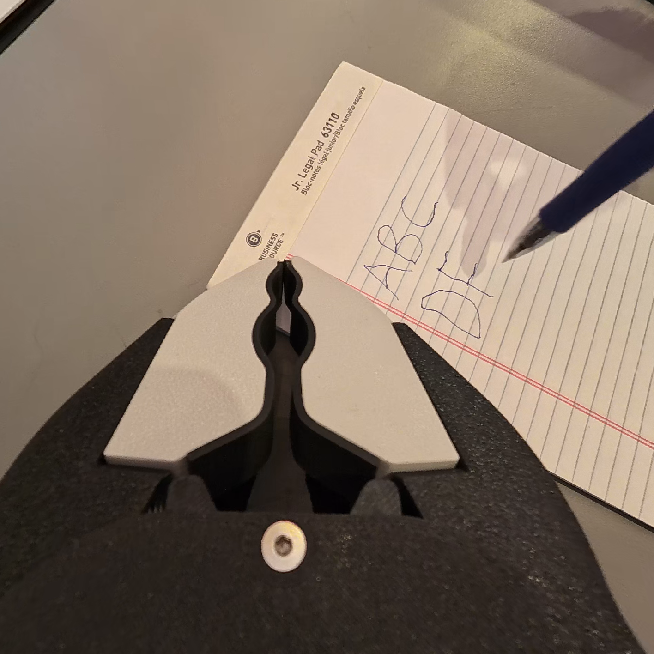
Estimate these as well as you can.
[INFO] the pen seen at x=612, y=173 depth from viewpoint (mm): 109
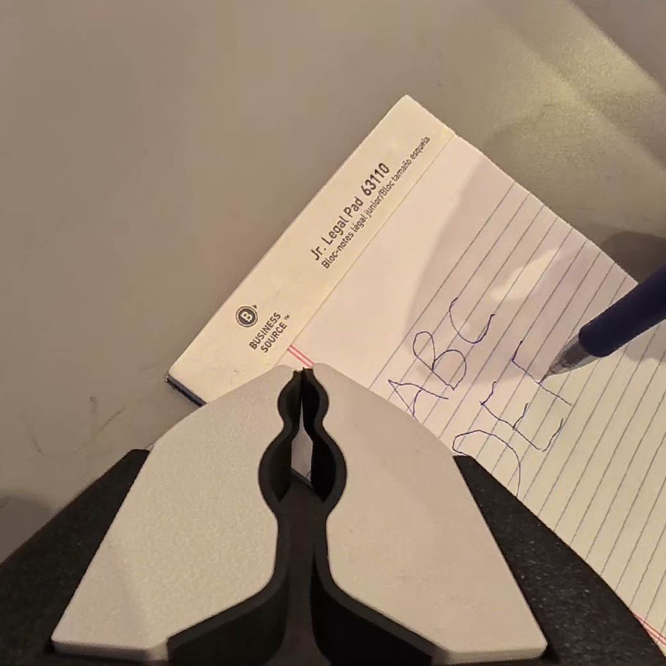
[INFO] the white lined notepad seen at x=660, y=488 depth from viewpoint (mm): 171
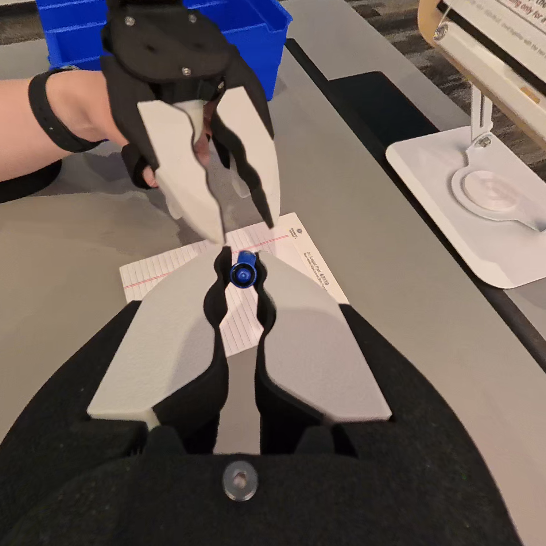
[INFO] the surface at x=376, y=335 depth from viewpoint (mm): 86
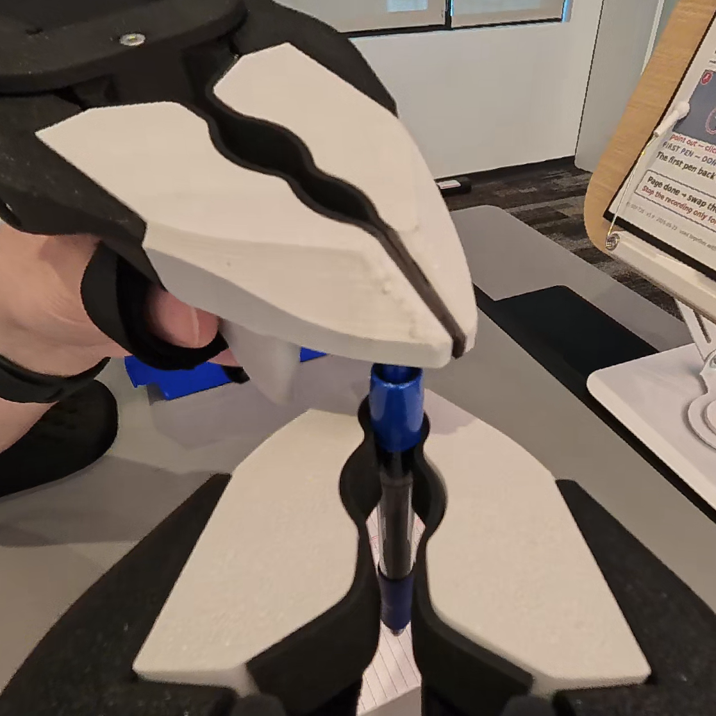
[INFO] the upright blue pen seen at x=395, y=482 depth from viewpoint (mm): 115
